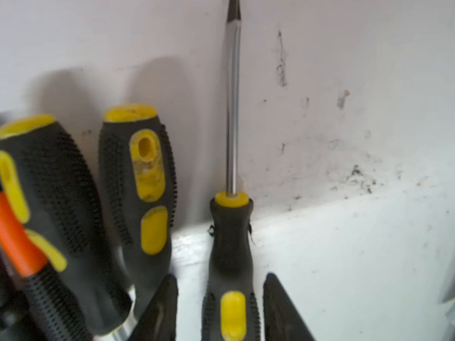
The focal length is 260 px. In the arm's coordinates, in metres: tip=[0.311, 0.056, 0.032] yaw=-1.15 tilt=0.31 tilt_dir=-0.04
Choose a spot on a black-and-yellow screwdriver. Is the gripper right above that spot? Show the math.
Black-and-yellow screwdriver: at (230, 251)
Where the gripper would land: (218, 287)
Offset right in the image ≈ 0.005 m
Offset up in the image ≈ 0.013 m
Image right, in the arm's axes = (cos(yaw), sin(yaw)) = (cos(-1.15), sin(-1.15)) = (0.408, -0.913)
Image up, in the arm's axes = (-sin(yaw), cos(yaw)) = (0.913, 0.408)
Move = offset right · image right + offset up · image up = 0.005 · (0.408, -0.913) + 0.013 · (0.913, 0.408) = (0.014, 0.001) m
Target = tip + move = (0.311, 0.056) + (0.014, 0.001) = (0.325, 0.057) m
Distance to move = √(0.014² + 0.001²) = 0.014 m
Lined up (within 0.02 m)? 0.014 < 0.02, so yes
